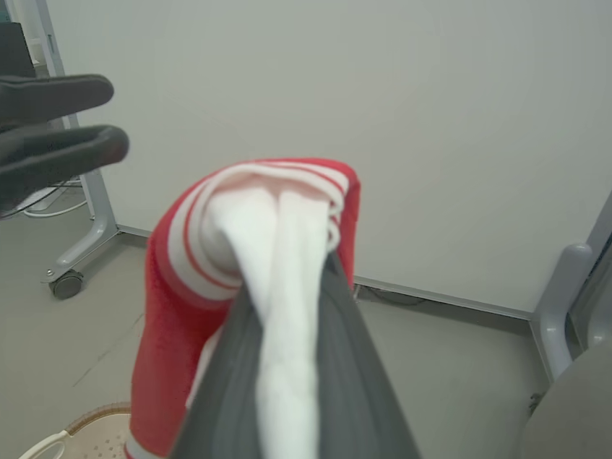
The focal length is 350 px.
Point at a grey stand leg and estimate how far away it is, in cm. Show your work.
Position in the image: (576, 260)
Endpoints: (545, 368), (571, 245)
Span in pixels = sqrt((571 - 545)^2 + (368 - 245)^2) = 126 px
Physical span: about 20.6 cm
Depth = focal length * physical span / span in pixels = 350 * 20.6 / 126 = 57.2 cm
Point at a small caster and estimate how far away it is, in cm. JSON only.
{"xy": [65, 285], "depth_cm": 75.1}
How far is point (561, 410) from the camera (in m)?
0.34
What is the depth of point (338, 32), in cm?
50.4
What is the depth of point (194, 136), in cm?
66.8
